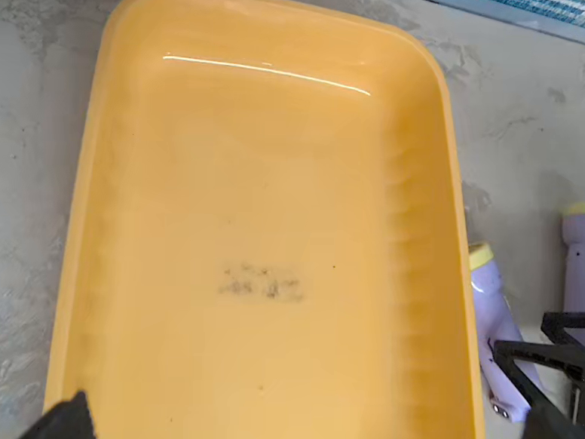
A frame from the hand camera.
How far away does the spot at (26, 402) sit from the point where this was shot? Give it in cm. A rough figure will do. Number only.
32
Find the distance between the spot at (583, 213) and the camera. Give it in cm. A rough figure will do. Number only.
46
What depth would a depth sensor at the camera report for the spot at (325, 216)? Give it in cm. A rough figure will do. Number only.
39
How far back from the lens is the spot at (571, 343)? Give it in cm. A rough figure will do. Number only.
35
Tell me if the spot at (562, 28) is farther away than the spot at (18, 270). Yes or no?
Yes
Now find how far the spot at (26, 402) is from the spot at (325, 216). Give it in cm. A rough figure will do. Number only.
22
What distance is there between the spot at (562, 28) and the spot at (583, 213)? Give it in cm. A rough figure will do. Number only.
21
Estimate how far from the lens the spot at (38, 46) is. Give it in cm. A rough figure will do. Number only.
35
